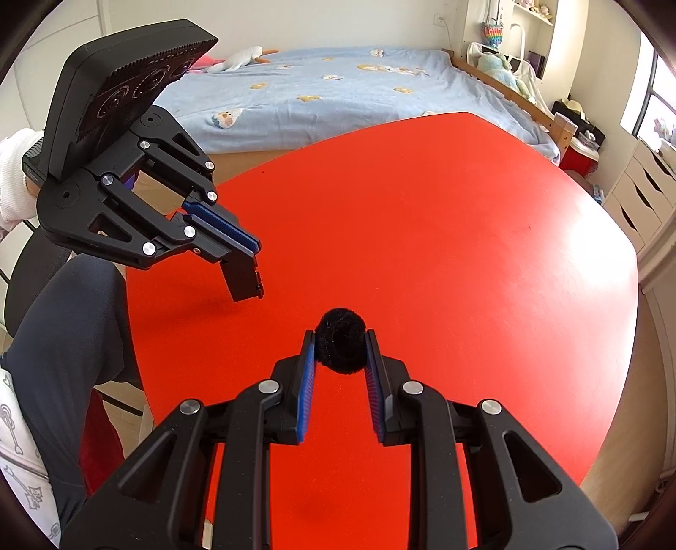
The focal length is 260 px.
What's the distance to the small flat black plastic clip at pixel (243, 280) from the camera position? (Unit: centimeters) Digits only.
17.6
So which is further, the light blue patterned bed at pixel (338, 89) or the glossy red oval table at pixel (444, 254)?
light blue patterned bed
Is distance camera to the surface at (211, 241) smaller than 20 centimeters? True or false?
True.
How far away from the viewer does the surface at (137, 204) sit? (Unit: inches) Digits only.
4.1
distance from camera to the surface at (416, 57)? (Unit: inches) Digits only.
41.1
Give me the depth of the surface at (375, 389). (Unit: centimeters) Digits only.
8.3
